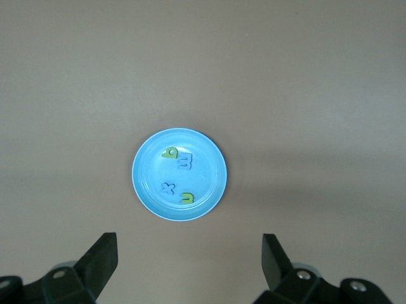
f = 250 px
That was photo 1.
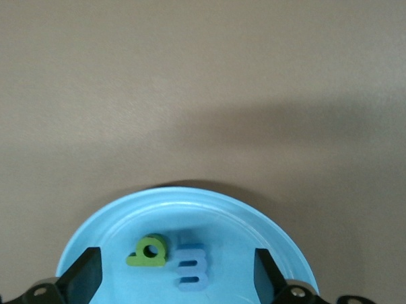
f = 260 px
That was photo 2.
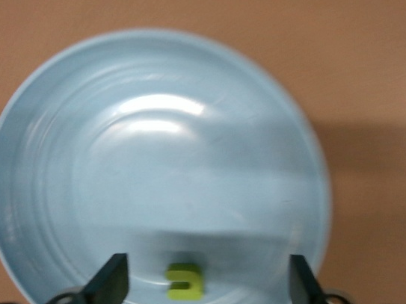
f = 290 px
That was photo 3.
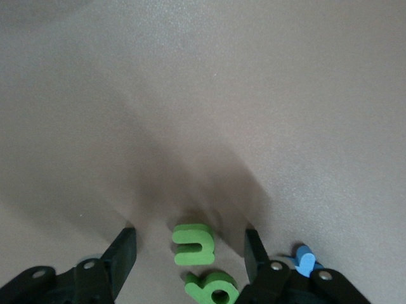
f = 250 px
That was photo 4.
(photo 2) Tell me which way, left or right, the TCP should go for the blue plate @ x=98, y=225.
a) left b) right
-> a
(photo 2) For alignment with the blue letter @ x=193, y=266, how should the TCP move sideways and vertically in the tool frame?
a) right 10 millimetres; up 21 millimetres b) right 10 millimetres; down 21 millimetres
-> b
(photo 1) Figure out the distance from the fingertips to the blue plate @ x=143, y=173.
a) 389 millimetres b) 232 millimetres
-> a
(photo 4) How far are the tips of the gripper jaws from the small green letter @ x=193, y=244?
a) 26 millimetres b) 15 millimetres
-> b
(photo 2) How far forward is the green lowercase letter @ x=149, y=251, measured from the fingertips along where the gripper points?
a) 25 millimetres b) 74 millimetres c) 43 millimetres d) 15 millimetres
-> c
